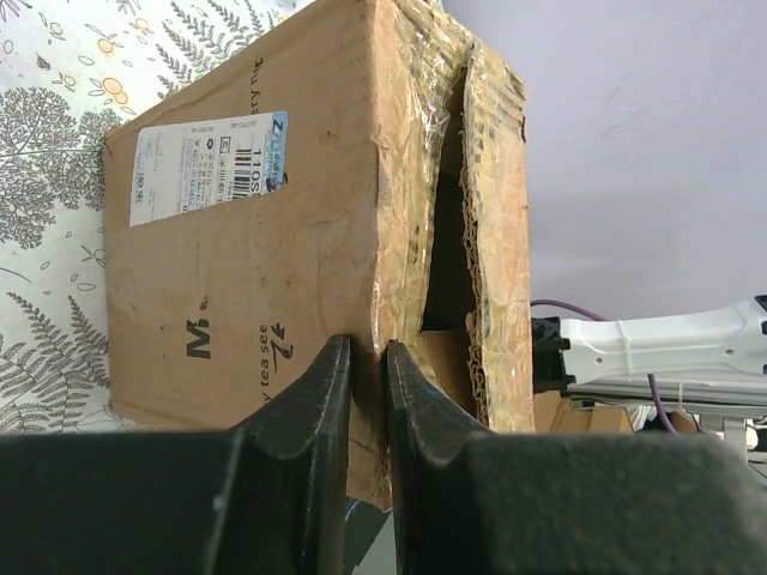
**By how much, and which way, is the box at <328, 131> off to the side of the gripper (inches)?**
0.5 inches to the left

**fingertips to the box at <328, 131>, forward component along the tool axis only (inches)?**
2.0 inches

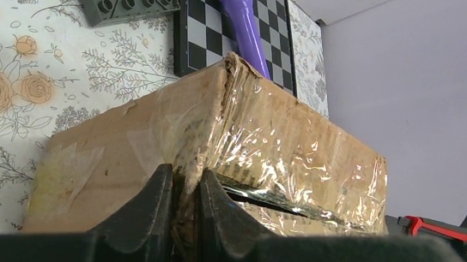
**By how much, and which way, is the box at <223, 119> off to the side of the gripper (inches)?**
0.6 inches to the right

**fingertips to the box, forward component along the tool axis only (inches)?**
0.5 inches

